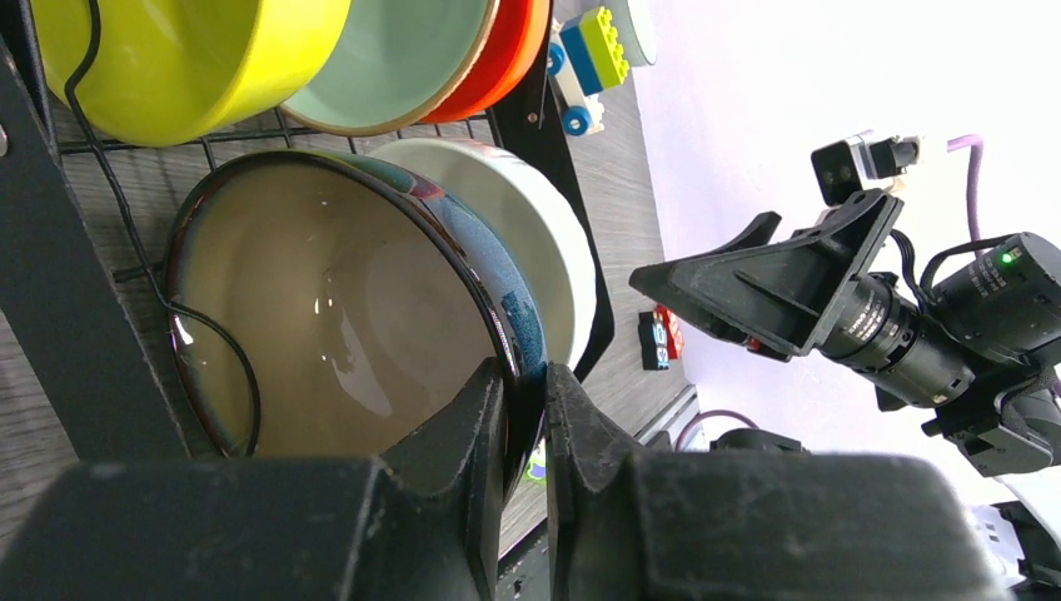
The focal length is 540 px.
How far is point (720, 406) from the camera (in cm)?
82.0
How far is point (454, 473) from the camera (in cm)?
6.8
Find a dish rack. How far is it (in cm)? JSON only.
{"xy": [79, 303], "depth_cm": 11.5}
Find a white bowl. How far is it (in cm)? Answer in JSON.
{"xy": [506, 190], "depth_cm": 17.7}
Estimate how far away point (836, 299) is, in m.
0.29
